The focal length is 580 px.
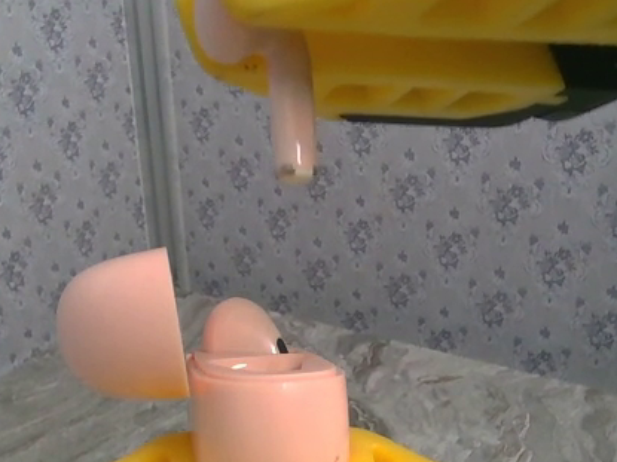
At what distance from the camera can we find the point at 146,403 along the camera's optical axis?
1.926 feet

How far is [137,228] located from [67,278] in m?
0.150

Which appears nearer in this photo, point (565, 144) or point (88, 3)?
point (565, 144)

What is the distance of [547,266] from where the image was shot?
2.256 feet

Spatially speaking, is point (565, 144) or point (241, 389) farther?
point (565, 144)

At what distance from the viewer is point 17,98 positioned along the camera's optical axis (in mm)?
623

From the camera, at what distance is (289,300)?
33.58 inches

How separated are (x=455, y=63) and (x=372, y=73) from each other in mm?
13

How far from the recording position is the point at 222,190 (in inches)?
33.13

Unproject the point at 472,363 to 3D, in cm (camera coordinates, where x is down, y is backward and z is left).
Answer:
(14.9, -67.1, -18.2)

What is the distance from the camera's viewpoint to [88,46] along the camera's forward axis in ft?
2.332

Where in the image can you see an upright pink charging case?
(266, 453)

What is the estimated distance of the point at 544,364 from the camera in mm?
722

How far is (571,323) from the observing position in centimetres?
69.5

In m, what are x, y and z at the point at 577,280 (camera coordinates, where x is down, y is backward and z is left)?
(0.055, -0.678, -0.298)

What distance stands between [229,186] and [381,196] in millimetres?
223

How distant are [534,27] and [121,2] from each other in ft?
2.562

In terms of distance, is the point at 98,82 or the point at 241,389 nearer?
the point at 241,389
